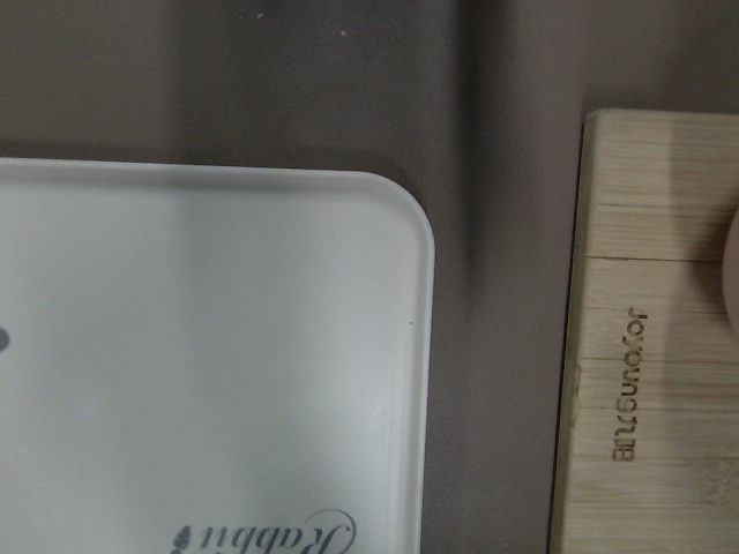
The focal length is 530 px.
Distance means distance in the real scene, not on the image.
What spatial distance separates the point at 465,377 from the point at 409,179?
9.7cm

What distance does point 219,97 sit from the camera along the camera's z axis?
237mm

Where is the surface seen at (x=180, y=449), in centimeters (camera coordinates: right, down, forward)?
(-9.0, 8.3, 25.3)

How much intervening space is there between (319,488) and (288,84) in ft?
0.619

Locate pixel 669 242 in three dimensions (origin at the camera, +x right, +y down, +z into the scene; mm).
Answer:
(129, -14, 232)

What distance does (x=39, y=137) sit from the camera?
0.779 ft

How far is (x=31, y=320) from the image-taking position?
0.805ft

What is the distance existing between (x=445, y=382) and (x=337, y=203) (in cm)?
9.8

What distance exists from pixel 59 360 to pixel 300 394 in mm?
113

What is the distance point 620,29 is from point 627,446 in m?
0.187

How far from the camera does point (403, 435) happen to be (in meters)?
0.254

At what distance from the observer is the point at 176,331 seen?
24.7cm

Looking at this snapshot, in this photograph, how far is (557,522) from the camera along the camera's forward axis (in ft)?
0.822

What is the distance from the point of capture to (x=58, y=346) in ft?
0.810

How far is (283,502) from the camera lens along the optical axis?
0.841 ft

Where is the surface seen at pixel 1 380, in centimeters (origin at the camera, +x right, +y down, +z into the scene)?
(-17.2, 4.9, 24.8)

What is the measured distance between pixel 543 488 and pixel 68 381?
0.757 feet

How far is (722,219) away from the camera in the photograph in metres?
0.231
